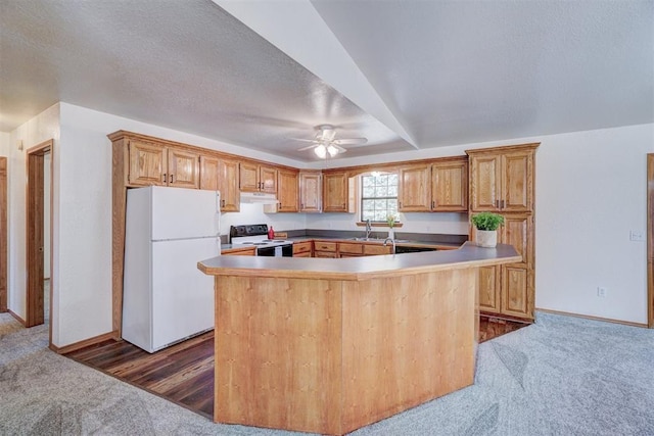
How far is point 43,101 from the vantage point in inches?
116

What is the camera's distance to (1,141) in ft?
13.3

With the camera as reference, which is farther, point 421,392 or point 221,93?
point 221,93

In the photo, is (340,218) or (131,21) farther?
(340,218)

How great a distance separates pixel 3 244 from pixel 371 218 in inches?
212

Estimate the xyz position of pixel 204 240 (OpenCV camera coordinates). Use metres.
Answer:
(-1.37, 0.25, 3.42)

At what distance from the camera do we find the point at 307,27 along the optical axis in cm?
198

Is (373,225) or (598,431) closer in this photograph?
(598,431)

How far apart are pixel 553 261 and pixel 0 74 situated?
619cm

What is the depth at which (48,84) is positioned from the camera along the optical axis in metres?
2.56

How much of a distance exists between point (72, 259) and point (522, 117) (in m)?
5.03

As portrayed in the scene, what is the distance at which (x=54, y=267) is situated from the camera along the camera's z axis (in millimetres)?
3021

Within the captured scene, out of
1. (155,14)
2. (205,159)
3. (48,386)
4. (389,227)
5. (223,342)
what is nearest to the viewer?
(155,14)

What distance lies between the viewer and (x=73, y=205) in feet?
9.97

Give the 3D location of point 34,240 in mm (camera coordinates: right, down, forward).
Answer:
(-3472, 267, 3613)

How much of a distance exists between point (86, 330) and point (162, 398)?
1596mm

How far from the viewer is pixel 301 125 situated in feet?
11.7

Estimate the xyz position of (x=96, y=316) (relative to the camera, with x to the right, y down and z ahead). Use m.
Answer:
(-2.44, 1.04, 3.22)

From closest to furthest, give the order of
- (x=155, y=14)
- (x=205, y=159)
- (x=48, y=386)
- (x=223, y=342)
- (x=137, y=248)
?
(x=155, y=14) < (x=223, y=342) < (x=48, y=386) < (x=137, y=248) < (x=205, y=159)

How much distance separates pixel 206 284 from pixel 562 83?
12.9 ft

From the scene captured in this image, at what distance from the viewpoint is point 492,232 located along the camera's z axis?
275cm

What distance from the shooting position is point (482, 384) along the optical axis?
7.85 feet

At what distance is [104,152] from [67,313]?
1.68 metres
